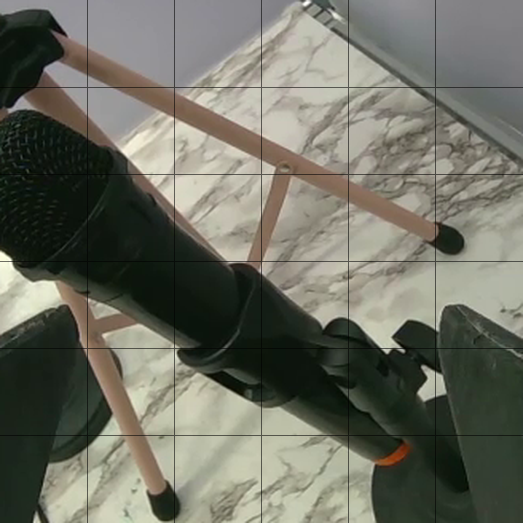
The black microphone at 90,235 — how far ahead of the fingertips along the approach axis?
4.1 cm
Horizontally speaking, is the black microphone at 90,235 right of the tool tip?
No
